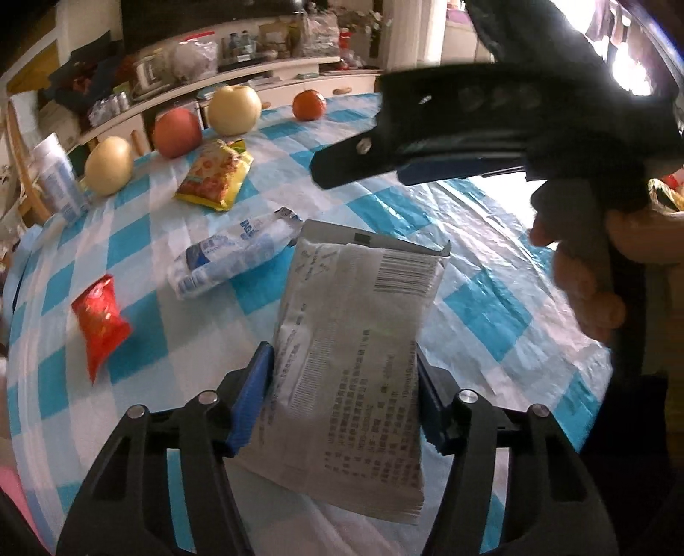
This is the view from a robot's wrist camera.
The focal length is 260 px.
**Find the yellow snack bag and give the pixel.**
<215, 175>

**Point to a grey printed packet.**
<359, 342>

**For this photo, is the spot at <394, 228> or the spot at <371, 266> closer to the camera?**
The spot at <371, 266> is closest.

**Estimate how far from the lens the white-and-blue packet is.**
Approximately 14.8 centimetres.

